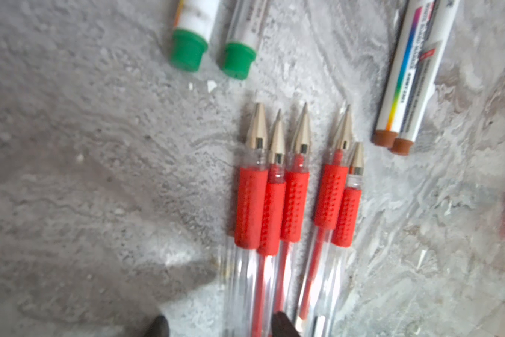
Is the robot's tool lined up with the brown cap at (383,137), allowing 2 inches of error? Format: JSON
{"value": false}

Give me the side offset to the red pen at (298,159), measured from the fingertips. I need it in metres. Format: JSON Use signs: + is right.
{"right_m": 0.032}

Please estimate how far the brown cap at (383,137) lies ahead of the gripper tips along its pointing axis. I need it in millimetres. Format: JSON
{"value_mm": 64}

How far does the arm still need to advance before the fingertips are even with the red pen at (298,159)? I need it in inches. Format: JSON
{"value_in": 1.3}

